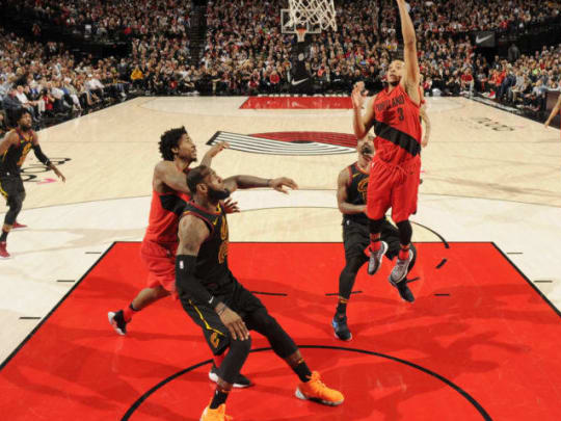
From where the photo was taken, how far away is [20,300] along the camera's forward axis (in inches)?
214

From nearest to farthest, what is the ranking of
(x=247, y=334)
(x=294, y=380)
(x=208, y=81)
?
(x=247, y=334) → (x=294, y=380) → (x=208, y=81)

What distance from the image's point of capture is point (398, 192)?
15.7ft

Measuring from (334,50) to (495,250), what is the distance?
69.4ft

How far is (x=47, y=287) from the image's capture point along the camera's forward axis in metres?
5.73

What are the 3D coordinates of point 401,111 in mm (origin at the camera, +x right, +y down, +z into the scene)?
(930, -758, 4673)

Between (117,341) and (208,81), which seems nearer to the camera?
(117,341)

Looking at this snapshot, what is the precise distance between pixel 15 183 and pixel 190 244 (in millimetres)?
3953

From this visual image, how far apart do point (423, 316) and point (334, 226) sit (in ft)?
8.82

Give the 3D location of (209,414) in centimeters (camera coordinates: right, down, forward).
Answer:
(-39, 112, 338)

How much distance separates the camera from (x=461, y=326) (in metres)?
4.76

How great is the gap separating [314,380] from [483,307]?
2096 millimetres

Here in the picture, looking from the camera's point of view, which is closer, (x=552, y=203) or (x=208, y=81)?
(x=552, y=203)

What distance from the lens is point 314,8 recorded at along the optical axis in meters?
18.3

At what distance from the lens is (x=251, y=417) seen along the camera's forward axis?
3.62m

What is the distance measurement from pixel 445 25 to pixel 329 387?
2832cm

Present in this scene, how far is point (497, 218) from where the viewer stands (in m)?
7.68

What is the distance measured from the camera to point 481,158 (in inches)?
458

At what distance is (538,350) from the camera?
14.3ft

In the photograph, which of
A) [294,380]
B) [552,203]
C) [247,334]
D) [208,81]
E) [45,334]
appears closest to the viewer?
[247,334]

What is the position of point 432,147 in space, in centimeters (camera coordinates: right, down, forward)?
(325, -135, 1295)

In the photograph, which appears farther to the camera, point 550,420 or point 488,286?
point 488,286

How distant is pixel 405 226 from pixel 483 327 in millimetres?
994
